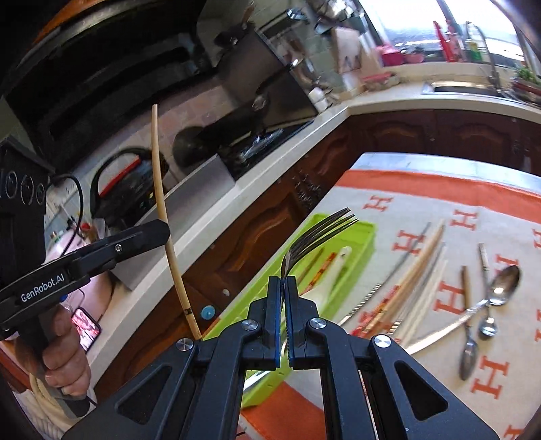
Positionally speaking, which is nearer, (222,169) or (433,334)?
(433,334)

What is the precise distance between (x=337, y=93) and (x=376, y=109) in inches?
11.83

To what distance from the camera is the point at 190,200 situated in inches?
16.96

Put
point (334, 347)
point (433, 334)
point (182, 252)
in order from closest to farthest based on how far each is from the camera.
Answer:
point (334, 347), point (433, 334), point (182, 252)

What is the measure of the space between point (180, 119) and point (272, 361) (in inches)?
41.15

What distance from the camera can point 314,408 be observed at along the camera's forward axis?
17.2 cm

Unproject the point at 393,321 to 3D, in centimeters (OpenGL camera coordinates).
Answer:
(14.3, -11.2, -21.3)

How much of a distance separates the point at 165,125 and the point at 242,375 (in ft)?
3.358

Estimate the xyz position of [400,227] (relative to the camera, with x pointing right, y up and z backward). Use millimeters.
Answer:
(207, 5, -312)

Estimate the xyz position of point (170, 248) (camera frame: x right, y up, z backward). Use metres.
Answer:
(-0.085, -0.014, -0.148)

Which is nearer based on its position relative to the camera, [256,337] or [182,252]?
[256,337]

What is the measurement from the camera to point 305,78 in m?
0.851

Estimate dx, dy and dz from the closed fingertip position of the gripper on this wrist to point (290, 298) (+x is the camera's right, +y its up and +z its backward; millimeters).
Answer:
(5, 2, 27)

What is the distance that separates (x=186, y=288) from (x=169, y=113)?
82.4 centimetres

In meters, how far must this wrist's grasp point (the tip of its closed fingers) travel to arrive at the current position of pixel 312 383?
0.168

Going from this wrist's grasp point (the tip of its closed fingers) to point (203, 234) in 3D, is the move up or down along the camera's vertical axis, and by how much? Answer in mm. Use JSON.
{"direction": "up", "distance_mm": 30}

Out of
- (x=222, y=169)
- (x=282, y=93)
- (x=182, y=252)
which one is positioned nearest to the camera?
(x=182, y=252)

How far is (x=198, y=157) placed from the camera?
2.876 ft

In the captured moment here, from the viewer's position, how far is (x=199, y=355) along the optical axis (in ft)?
0.218

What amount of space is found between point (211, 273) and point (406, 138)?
32.15 inches

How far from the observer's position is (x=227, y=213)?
435mm

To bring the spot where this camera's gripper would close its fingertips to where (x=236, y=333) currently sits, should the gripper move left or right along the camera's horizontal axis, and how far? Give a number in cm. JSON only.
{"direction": "left", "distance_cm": 1.8}

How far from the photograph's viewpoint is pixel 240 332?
74 millimetres

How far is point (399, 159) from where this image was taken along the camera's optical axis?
0.465m

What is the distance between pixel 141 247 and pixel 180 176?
2.784ft

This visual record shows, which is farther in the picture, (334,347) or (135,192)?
(135,192)

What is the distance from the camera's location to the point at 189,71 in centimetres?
72.0
